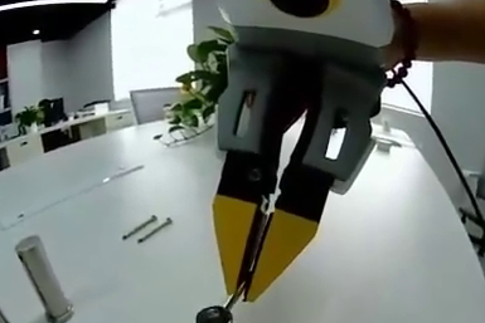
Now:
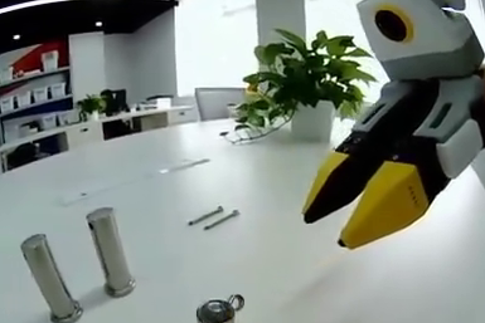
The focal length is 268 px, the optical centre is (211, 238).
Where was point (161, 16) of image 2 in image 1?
[98, 20]
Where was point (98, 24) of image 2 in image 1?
[36, 32]
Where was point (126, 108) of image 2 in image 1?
[64, 117]
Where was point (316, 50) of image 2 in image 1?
hidden
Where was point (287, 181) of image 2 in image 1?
hidden
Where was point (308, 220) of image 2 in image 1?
moved
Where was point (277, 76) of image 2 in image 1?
[210, 73]
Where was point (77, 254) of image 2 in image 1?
[18, 282]
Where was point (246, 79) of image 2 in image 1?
[179, 79]
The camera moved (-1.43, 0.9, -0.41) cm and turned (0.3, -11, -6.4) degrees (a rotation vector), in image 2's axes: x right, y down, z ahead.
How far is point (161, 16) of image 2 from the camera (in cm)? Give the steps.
Same point in image 1: (98, 20)
Lens distortion: too large to triangulate
Depth by eye ≈ 353.6 cm
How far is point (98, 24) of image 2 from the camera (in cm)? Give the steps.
Same point in image 1: (36, 32)
Lens distortion: too large to triangulate
Depth by eye ≈ 373.0 cm
